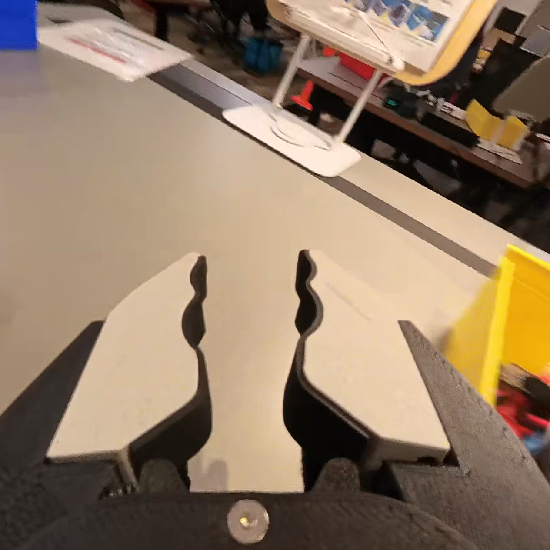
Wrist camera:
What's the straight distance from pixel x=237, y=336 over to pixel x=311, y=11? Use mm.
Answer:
557
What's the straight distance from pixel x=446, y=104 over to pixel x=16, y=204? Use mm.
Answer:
2253
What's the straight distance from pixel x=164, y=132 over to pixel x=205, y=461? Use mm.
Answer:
453
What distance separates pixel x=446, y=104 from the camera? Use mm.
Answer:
2017
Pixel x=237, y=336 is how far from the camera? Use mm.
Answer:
296
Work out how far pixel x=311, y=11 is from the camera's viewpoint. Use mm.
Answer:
573
